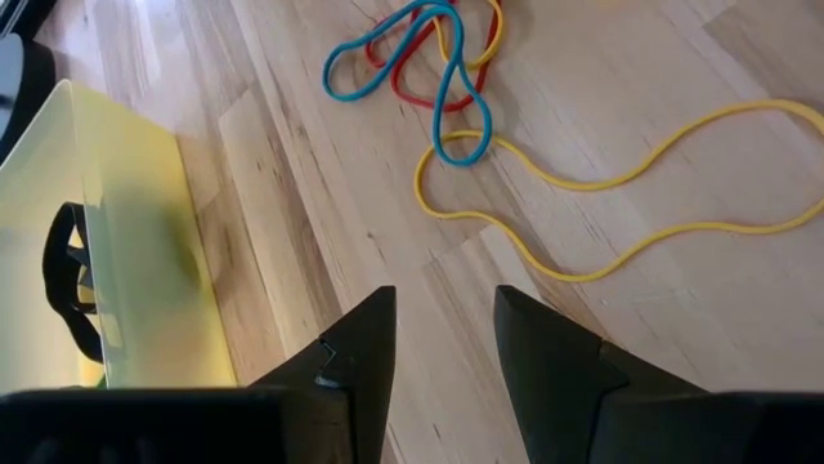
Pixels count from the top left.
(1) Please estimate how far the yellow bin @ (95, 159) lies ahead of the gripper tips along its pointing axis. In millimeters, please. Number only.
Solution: 133
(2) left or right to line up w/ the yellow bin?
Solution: left
